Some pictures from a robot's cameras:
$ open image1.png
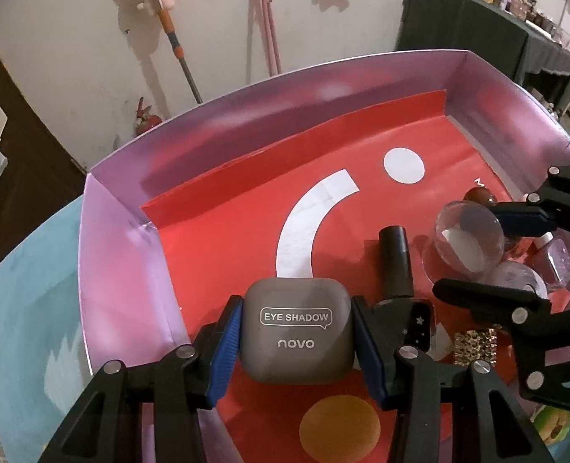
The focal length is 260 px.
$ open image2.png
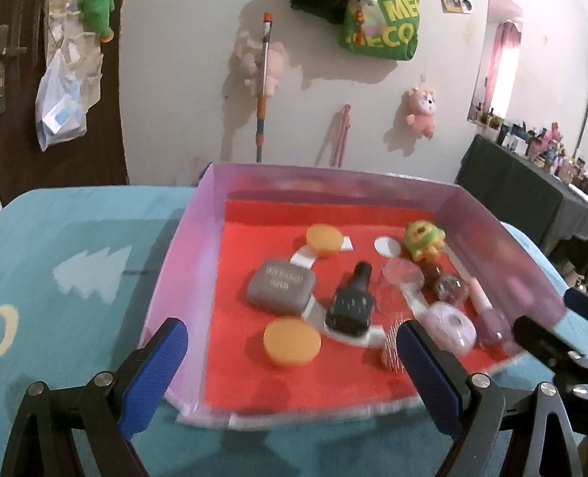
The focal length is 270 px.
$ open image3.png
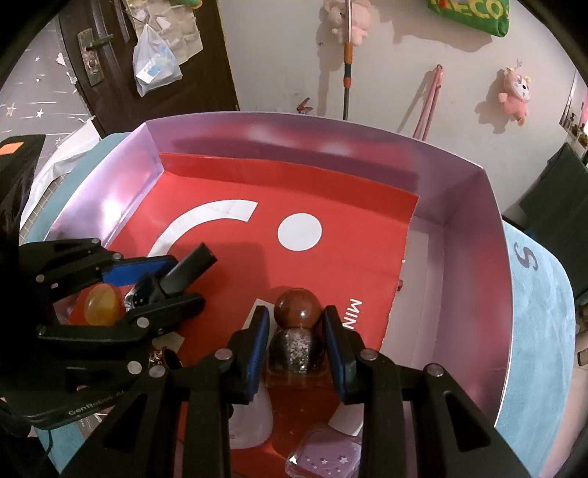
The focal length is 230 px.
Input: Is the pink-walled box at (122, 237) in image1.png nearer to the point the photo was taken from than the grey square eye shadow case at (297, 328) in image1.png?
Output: No.
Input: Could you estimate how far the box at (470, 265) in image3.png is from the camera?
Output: Around 4.0 in.
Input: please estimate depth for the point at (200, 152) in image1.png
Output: Around 5.7 in.
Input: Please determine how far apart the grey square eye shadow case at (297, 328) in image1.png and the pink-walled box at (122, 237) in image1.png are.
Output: Around 4.4 in.
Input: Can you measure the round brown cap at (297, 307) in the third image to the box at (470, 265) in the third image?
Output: Around 4.1 in.
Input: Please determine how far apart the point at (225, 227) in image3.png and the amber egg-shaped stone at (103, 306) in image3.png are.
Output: Around 4.7 in.
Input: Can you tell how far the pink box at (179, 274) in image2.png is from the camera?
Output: Around 6.5 in.
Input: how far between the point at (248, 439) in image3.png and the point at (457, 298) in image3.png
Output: Around 5.5 in.
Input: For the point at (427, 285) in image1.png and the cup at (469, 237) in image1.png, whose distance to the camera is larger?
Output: The point at (427, 285) in image1.png.
